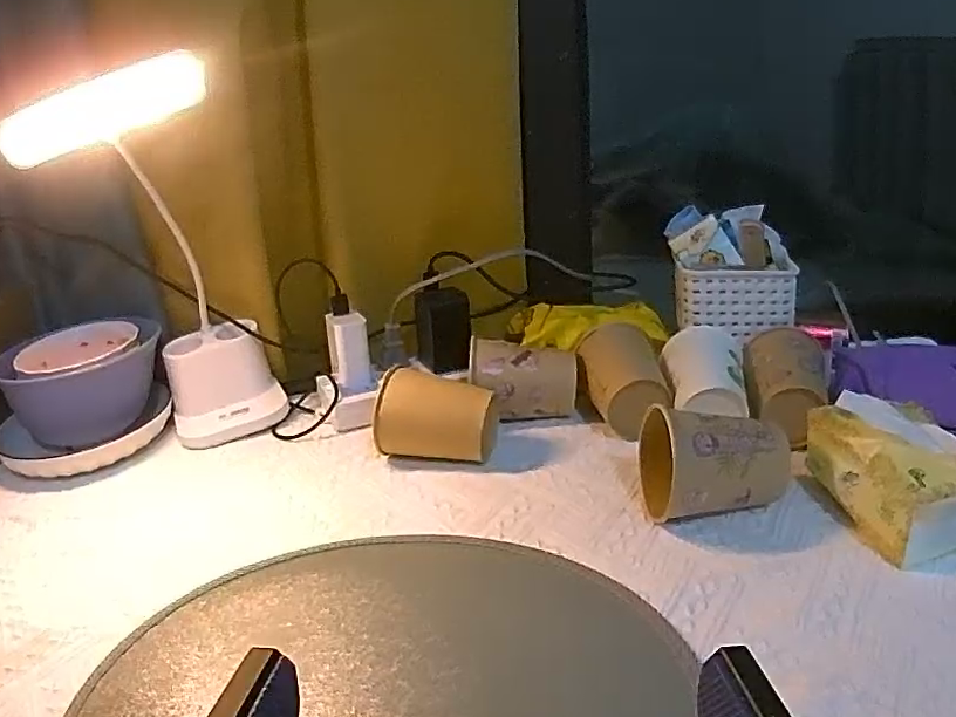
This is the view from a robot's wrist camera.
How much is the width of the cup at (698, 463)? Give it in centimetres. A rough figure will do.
6 centimetres
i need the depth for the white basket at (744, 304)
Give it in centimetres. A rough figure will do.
56 centimetres
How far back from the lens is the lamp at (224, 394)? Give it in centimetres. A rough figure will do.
61 centimetres
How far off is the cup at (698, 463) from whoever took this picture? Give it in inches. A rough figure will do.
16 inches
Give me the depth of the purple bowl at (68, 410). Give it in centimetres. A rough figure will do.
52 centimetres
